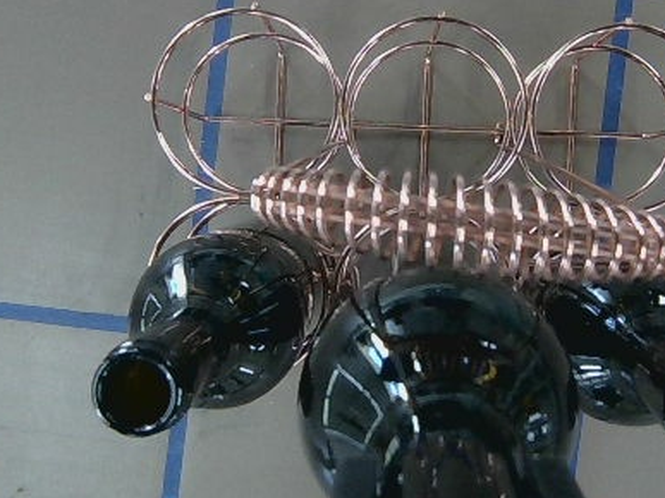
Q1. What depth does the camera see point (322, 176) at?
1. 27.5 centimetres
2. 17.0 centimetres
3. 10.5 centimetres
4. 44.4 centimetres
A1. 2. 17.0 centimetres

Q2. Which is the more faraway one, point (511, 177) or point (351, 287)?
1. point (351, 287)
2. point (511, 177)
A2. 2. point (511, 177)

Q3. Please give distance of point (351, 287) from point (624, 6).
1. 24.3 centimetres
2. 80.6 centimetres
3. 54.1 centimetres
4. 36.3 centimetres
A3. 1. 24.3 centimetres

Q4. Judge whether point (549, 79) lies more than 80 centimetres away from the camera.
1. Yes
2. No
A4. 2. No

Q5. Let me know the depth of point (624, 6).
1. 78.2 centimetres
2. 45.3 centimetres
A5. 2. 45.3 centimetres

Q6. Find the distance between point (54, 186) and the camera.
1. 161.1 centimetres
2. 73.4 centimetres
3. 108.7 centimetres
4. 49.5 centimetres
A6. 4. 49.5 centimetres

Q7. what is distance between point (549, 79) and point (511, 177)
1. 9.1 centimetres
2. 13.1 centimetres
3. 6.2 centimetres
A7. 3. 6.2 centimetres

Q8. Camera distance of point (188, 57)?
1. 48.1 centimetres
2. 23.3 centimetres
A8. 1. 48.1 centimetres

